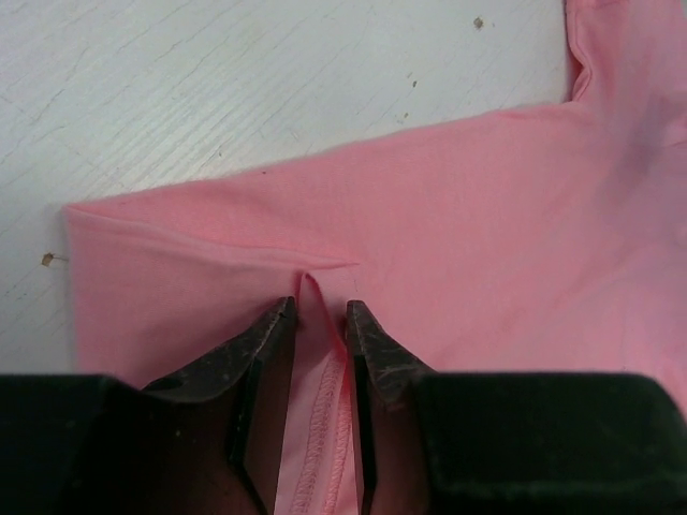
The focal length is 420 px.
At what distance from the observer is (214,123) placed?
0.454 feet

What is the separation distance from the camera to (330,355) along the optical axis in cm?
15.9

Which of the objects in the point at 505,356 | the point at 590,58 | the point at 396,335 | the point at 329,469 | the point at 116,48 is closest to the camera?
the point at 116,48

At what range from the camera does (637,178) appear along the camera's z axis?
0.927ft

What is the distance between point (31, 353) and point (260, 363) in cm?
6.9

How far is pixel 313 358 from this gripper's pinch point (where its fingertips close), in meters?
0.020

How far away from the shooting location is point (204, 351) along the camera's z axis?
13.8cm

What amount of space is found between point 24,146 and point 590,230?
11.00 inches

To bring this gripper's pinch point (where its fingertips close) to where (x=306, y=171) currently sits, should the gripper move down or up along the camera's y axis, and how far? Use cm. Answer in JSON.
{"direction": "up", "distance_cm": 5.0}

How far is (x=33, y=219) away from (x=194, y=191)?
0.145ft

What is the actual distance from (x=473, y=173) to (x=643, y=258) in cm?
17.8

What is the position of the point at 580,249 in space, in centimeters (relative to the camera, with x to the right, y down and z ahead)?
(14.6, -0.7, 25.0)

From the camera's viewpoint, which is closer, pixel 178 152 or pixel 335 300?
pixel 178 152

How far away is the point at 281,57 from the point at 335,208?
0.189ft

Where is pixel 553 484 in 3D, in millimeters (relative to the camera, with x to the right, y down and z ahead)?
(15, 16, 29)

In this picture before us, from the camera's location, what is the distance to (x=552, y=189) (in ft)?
0.767

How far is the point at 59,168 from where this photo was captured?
117 millimetres

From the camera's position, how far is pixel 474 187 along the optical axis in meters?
0.202

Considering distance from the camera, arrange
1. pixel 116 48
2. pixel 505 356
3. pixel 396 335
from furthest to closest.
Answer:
pixel 505 356
pixel 396 335
pixel 116 48

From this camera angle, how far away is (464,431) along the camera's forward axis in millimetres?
36

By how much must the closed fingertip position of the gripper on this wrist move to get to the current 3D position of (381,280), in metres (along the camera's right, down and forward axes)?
(0.024, -0.009, 0.024)

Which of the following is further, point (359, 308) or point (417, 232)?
point (417, 232)

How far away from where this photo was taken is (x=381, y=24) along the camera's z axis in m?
0.172

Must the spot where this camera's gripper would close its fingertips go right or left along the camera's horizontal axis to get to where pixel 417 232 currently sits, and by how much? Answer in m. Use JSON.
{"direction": "right", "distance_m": 0.041}

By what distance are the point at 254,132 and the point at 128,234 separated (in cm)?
5.4

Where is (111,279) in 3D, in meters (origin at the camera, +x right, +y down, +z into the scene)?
(-0.066, 0.005, 0.123)

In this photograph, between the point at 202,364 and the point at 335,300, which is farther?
the point at 335,300
